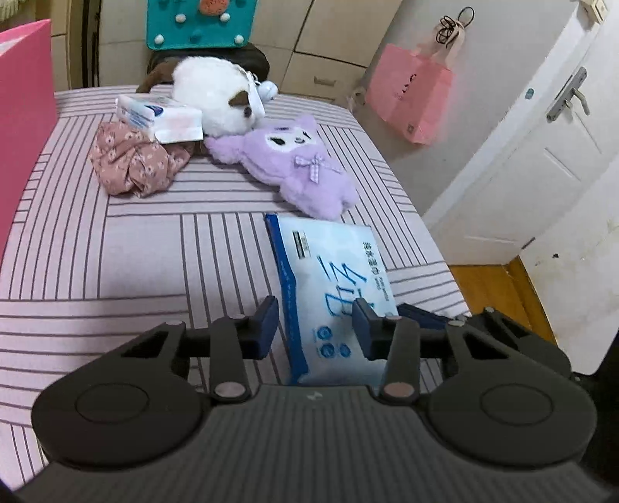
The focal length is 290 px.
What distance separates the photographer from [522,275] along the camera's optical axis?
1.353 m

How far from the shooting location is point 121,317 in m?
0.129

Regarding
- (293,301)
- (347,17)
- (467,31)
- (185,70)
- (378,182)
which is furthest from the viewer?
(347,17)

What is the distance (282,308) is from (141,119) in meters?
0.158

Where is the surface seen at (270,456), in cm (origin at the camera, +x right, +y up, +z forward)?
(-0.7, -3.6, 3.8)

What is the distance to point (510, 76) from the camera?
53.2 centimetres

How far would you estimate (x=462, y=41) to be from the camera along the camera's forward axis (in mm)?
635

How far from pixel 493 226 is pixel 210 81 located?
1.194 m

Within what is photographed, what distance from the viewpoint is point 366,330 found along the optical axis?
118mm

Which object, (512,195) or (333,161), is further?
(512,195)

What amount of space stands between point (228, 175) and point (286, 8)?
35.26 inches

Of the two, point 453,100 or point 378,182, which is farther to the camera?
point 453,100

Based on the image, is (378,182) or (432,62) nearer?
(378,182)

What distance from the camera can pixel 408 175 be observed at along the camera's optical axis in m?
0.937

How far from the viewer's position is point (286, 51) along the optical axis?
2.939 feet

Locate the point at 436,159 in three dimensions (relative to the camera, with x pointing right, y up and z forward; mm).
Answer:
(385, 244, 812)

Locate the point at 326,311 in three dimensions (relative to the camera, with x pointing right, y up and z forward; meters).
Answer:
(0.008, -0.040, 0.157)

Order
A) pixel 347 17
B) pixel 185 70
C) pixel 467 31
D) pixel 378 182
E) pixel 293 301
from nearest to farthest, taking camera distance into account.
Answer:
pixel 293 301
pixel 185 70
pixel 378 182
pixel 467 31
pixel 347 17

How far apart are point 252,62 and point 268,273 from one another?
754 millimetres

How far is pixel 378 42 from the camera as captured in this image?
96.1 centimetres

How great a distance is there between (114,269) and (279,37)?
100.8 cm

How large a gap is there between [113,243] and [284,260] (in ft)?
0.368

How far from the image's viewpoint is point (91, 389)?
45 mm
